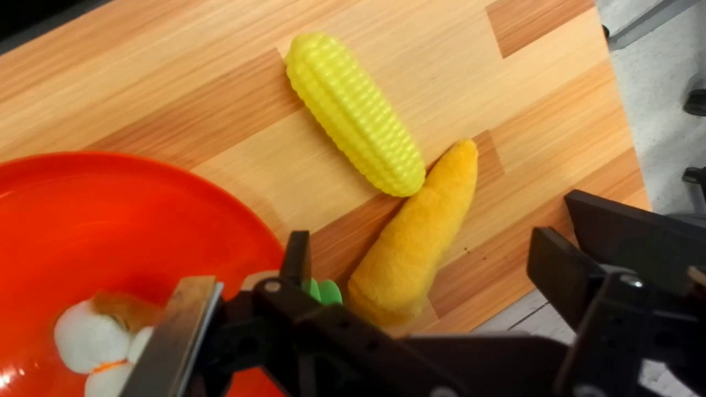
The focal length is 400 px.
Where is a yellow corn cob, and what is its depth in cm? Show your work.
Pixel: (339, 92)
Edge pixels: (296, 37), (415, 192)
Size in pixels = √((415 − 296)² + (192 − 37)²) = 195 px
Physical size ≈ 9.0 cm
Depth = focal length × physical size ÷ size in pixels = 400 × 9.0 ÷ 195 = 18.5 cm
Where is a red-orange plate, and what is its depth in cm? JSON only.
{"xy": [118, 224], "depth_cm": 19.2}
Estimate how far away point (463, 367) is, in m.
0.087
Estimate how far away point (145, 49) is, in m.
0.184
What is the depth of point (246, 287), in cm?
12.3
